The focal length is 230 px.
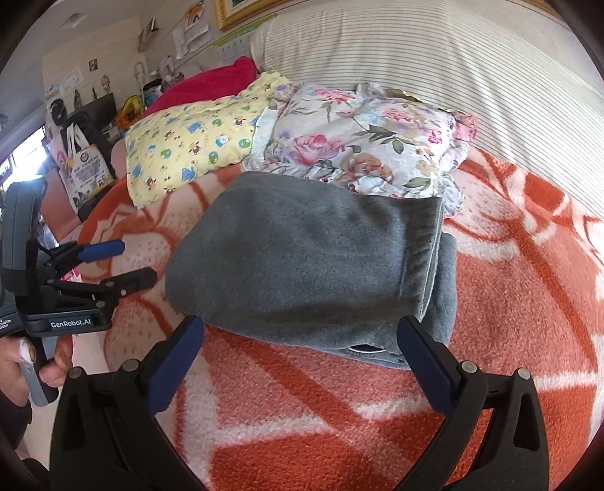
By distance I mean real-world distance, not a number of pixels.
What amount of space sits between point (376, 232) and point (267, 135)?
1.264 ft

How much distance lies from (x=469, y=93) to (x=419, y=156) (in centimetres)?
21.8

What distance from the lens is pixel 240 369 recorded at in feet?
0.706

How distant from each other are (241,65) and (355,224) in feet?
2.392

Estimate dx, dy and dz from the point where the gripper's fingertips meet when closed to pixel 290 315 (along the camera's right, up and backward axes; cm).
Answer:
(-1.0, -2.3, -7.5)

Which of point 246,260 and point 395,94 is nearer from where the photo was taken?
point 246,260

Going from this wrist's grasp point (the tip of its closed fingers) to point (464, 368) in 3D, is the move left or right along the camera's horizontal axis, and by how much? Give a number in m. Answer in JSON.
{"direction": "right", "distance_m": 0.060}

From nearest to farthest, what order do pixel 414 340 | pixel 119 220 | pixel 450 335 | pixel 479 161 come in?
1. pixel 414 340
2. pixel 450 335
3. pixel 479 161
4. pixel 119 220

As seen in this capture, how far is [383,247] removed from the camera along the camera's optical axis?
222 mm

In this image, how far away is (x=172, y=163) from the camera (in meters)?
0.438

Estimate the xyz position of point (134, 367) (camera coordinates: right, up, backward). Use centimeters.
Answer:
(-6.0, -4.3, -6.1)

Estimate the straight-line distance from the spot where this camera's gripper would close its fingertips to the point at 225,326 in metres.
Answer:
0.116

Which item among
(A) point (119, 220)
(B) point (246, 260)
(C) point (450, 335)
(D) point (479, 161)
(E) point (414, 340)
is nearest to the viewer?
(E) point (414, 340)

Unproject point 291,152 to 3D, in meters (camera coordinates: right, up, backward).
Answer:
(-0.018, 0.202, -0.455)

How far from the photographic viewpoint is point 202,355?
0.751 feet

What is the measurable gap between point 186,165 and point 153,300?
1.012ft

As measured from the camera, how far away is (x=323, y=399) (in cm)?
18.7

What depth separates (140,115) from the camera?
1.614 meters

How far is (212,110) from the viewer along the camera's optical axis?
0.517 meters

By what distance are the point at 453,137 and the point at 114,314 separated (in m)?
0.713

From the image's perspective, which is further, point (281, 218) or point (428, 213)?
point (281, 218)

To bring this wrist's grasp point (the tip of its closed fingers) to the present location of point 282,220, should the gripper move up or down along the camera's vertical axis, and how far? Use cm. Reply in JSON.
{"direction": "up", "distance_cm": 7.0}

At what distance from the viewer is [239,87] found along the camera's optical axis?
0.593 m

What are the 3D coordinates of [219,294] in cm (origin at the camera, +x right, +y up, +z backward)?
(-8.7, -4.9, -24.0)

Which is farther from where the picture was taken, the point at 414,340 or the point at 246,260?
the point at 246,260

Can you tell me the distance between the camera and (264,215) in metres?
0.271

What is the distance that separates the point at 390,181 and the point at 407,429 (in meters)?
0.365
